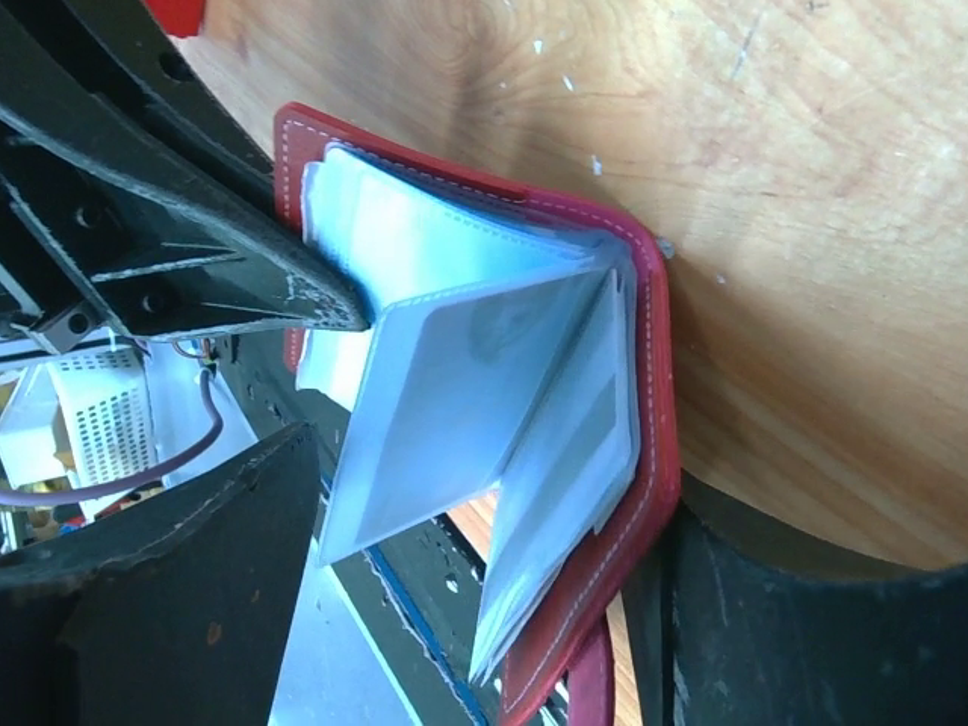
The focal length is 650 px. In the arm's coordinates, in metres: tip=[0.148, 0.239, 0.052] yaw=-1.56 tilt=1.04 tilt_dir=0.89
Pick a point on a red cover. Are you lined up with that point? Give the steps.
Red cover: at (548, 651)
Where the gripper would land, going straight down: (460, 437)
Gap right in the picture ≈ 0.035 m
Gap up in the picture ≈ -0.034 m
Picture right, in the arm's axes = (cos(yaw), sin(yaw)) = (cos(-1.56), sin(-1.56)) = (0.011, -1.000)
Picture up, in the arm's axes = (-sin(yaw), cos(yaw)) = (1.000, 0.011)
Move = gap right * picture right + gap up * picture up = 0.035 * (0.011, -1.000) + (-0.034) * (1.000, 0.011) = (-0.034, -0.035) m
Goal = tip + move = (0.148, 0.239) + (-0.034, -0.035) = (0.114, 0.204) m
Distance to move = sqrt((-0.034)^2 + (-0.035)^2) = 0.049 m
Lined up (within 0.02 m)? 0.049 >= 0.02, so no
